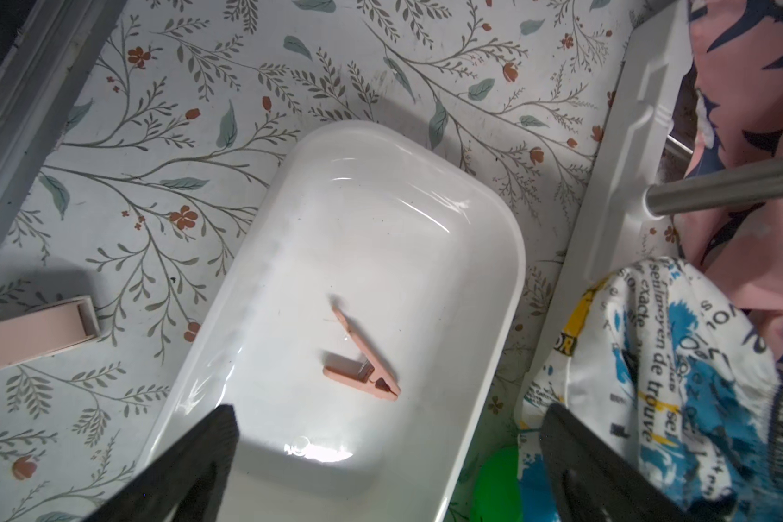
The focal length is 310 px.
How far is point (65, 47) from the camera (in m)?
0.210
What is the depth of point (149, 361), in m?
0.205
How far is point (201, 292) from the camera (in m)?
0.213
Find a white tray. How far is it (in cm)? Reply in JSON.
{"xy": [379, 229], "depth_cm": 24.2}
